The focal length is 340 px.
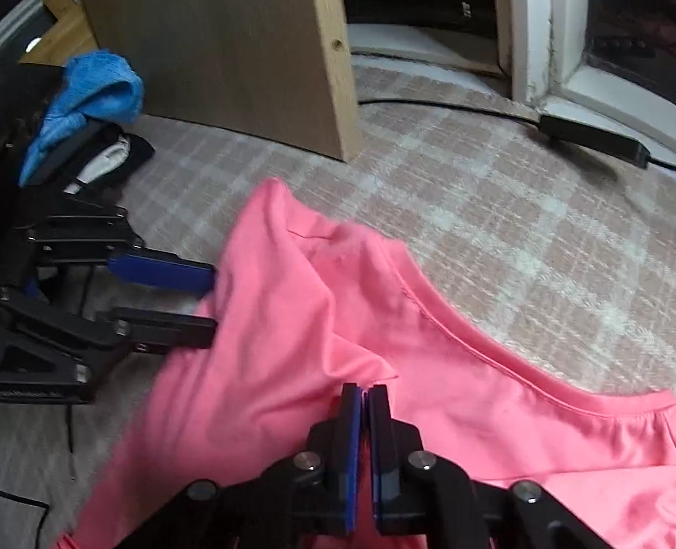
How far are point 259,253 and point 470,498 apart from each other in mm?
140

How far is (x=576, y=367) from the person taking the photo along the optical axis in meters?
0.111

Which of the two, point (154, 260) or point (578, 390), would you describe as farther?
point (154, 260)

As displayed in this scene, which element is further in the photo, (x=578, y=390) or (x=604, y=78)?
(x=604, y=78)

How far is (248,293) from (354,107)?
124 millimetres

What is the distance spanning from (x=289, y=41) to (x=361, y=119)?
0.276 feet

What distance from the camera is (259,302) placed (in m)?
0.156

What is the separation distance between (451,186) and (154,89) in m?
0.366

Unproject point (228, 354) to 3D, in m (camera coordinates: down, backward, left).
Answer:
(0.036, -0.150, 0.051)

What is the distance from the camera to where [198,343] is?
0.153 meters

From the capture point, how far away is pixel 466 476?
67 millimetres

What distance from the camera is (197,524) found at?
0.054 m

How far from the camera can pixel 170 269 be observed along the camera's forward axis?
167 millimetres

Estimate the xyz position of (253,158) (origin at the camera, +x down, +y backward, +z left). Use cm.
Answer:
(-9.0, -25.0, 6.6)

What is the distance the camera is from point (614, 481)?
0.080 meters

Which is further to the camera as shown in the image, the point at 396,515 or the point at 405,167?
the point at 405,167

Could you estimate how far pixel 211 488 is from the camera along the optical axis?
66 mm
